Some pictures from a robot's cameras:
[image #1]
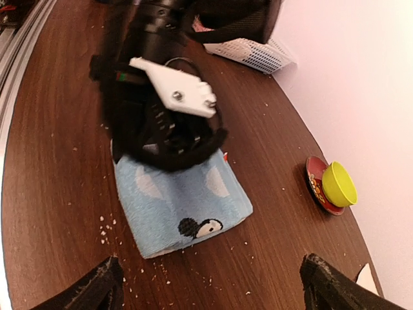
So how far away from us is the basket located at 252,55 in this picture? 57.3 cm
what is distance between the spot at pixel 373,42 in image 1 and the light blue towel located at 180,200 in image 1 65.8 cm
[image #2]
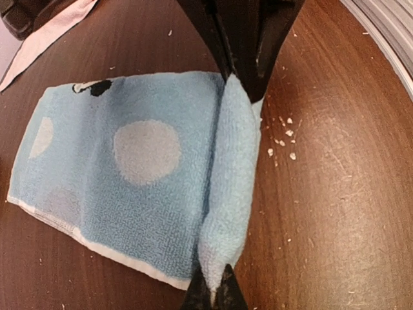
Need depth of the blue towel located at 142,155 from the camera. 12.8 cm
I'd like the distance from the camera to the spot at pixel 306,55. 14.1 cm
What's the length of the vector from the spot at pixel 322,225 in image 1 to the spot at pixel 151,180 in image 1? 36.5 cm
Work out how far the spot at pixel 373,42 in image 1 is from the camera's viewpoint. 44.8 cm
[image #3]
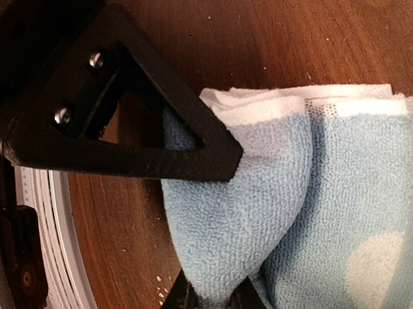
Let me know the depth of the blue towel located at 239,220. 6.8 cm
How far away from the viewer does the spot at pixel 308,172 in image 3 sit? 7.4 cm
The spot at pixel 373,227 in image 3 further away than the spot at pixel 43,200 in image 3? No
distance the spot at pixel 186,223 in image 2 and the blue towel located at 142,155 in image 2 5.1 cm
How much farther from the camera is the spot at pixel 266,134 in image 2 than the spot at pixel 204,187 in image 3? 5.2 cm
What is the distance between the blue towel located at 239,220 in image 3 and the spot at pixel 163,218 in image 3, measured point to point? 7.5 cm
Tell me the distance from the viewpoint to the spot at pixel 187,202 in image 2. 11.1 cm
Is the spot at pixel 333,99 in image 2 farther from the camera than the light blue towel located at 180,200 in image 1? No
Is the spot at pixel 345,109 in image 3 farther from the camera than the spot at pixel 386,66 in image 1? No
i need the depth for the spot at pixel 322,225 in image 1 39.1 cm
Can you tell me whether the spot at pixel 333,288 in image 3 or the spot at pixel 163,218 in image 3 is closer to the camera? The spot at pixel 333,288 in image 3
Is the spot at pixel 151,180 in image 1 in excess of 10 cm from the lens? Yes
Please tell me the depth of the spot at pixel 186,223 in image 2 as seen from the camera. 10.7 cm
